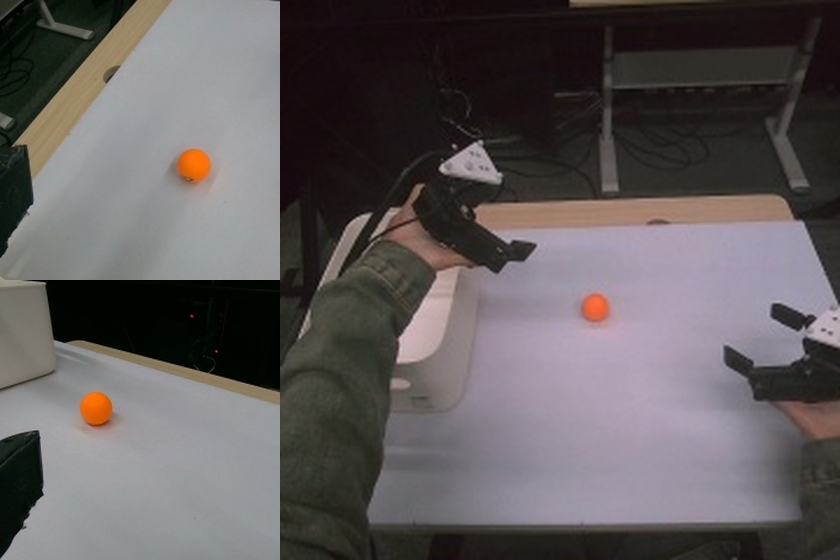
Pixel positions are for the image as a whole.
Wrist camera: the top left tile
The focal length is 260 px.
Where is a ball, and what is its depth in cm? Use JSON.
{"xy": [193, 166], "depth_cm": 30.1}
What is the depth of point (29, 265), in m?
0.316
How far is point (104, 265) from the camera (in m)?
0.299
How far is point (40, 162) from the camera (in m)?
0.412
